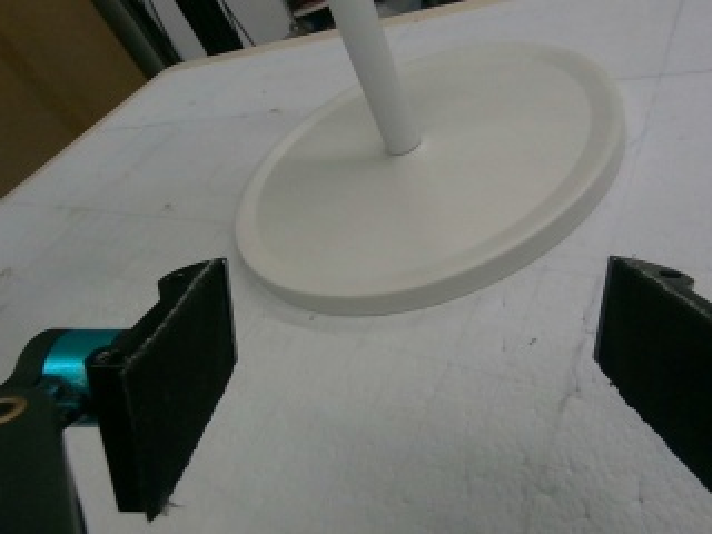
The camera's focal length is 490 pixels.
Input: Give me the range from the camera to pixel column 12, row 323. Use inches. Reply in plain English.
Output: In this image, the depth of pixel column 12, row 323 is roughly 12.7 in.
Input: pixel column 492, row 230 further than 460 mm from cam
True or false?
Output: False.
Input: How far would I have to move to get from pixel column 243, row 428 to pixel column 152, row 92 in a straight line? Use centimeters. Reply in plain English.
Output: As the crow flies, pixel column 243, row 428 to pixel column 152, row 92 is 55.5 cm.
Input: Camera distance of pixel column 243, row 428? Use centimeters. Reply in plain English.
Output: Seen from the camera, pixel column 243, row 428 lies at a depth of 18.5 cm.
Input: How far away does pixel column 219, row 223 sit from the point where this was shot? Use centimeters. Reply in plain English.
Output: The distance from the camera to pixel column 219, row 223 is 30.6 cm.
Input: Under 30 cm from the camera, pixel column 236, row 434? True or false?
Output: True.
